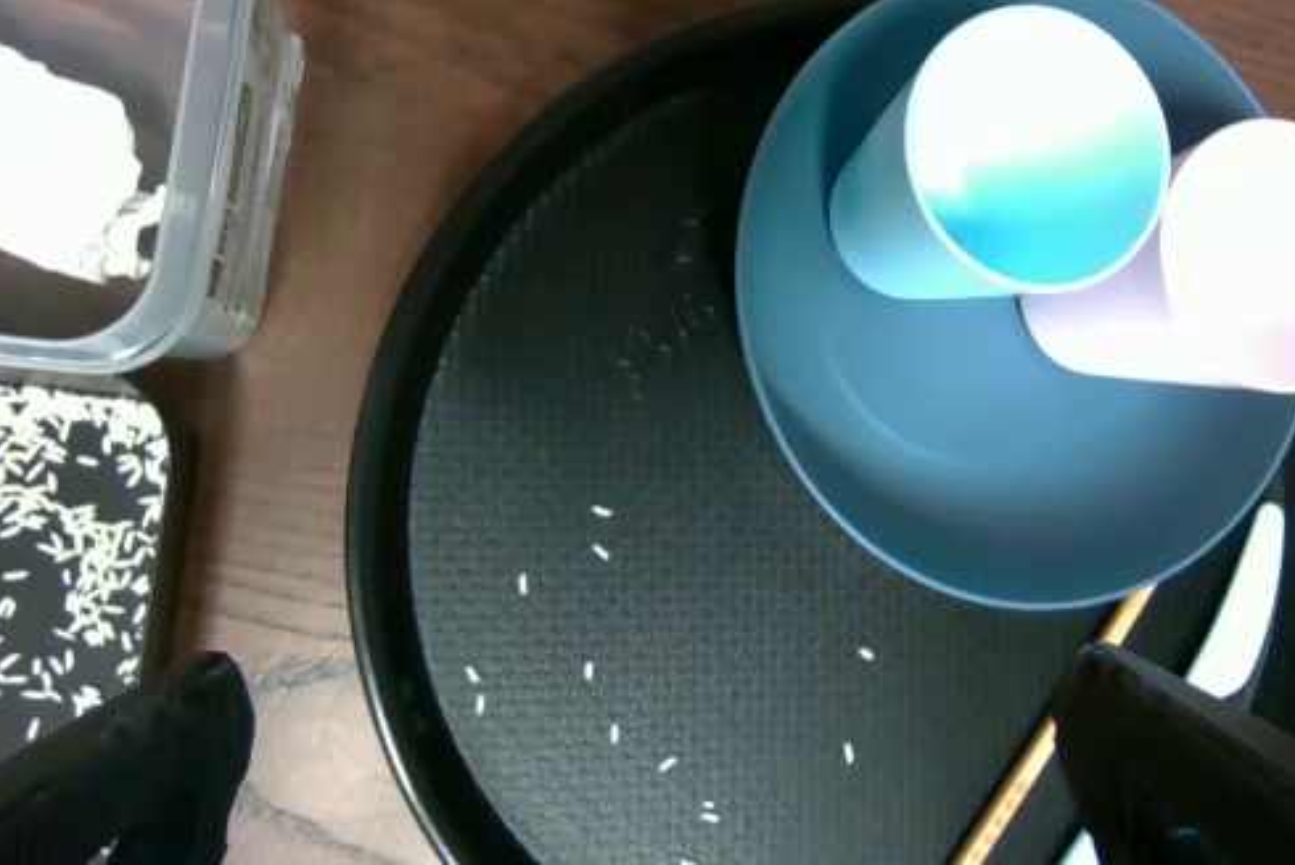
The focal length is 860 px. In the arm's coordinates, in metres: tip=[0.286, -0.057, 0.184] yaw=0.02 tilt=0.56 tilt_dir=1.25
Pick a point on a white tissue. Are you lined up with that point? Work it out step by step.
White tissue: at (11, 165)
Spot straight below the gripper: (536, 531)
Error right in the image ≈ -0.148 m
Error up in the image ≈ 0.104 m
Image right, in the arm's axes = (cos(yaw), sin(yaw)) = (cos(0.02), sin(0.02)) = (1.000, 0.020)
Image up, in the arm's axes = (-sin(yaw), cos(yaw)) = (-0.020, 1.000)
Move = error right × image right + error up × image up = -0.148 × (1.000, 0.020) + 0.104 × (-0.020, 1.000) = (-0.150, 0.101) m
Goal = tip + move = (0.286, -0.057) + (-0.150, 0.101) = (0.136, 0.044) m
Length of the move = √((-0.150)² + 0.101²) = 0.181 m
Lined up (within 0.02 m)? 0.181 ≥ 0.02, so no
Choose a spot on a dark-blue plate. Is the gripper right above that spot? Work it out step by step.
Dark-blue plate: at (1034, 482)
Spot straight below the gripper: (536, 531)
Error right in the image ≈ 0.173 m
Error up in the image ≈ 0.017 m
Image right, in the arm's axes = (cos(yaw), sin(yaw)) = (cos(0.02), sin(0.02)) = (1.000, 0.020)
Image up, in the arm's axes = (-sin(yaw), cos(yaw)) = (-0.020, 1.000)
Move = error right × image right + error up × image up = 0.173 × (1.000, 0.020) + 0.017 × (-0.020, 1.000) = (0.173, 0.020) m
Goal = tip + move = (0.286, -0.057) + (0.173, 0.020) = (0.459, -0.037) m
Length of the move = √(0.173² + 0.020²) = 0.174 m
Lined up (within 0.02 m)? 0.174 ≥ 0.02, so no
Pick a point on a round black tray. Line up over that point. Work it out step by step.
Round black tray: at (558, 400)
Spot straight below the gripper: (536, 531)
Error right in the image ≈ 0.006 m
Error up in the image ≈ 0.043 m
Image right, in the arm's axes = (cos(yaw), sin(yaw)) = (cos(0.02), sin(0.02)) = (1.000, 0.020)
Image up, in the arm's axes = (-sin(yaw), cos(yaw)) = (-0.020, 1.000)
Move = error right × image right + error up × image up = 0.006 × (1.000, 0.020) + 0.043 × (-0.020, 1.000) = (0.005, 0.043) m
Goal = tip + move = (0.286, -0.057) + (0.005, 0.043) = (0.291, -0.014) m
Length of the move = √(0.005² + 0.043²) = 0.043 m
Already lined up (within 0.02 m)? 0.043 ≥ 0.02, so no
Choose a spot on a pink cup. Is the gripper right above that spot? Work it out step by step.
Pink cup: at (1246, 305)
Spot straight below the gripper: (536, 531)
Error right in the image ≈ 0.186 m
Error up in the image ≈ 0.068 m
Image right, in the arm's axes = (cos(yaw), sin(yaw)) = (cos(0.02), sin(0.02)) = (1.000, 0.020)
Image up, in the arm's axes = (-sin(yaw), cos(yaw)) = (-0.020, 1.000)
Move = error right × image right + error up × image up = 0.186 × (1.000, 0.020) + 0.068 × (-0.020, 1.000) = (0.185, 0.072) m
Goal = tip + move = (0.286, -0.057) + (0.185, 0.072) = (0.471, 0.015) m
Length of the move = √(0.185² + 0.072²) = 0.199 m
Lined up (within 0.02 m)? 0.199 ≥ 0.02, so no
